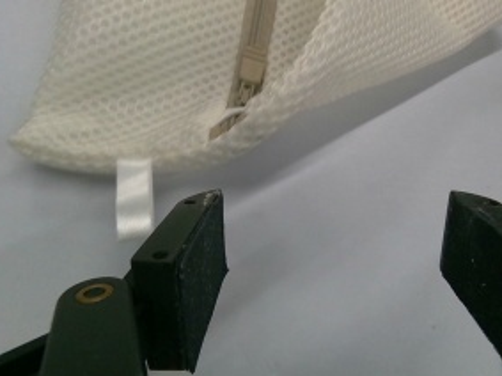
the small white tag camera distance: 14.2 cm
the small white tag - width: 1.3 cm
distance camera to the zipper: 17.4 cm
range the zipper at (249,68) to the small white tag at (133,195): 7.8 cm
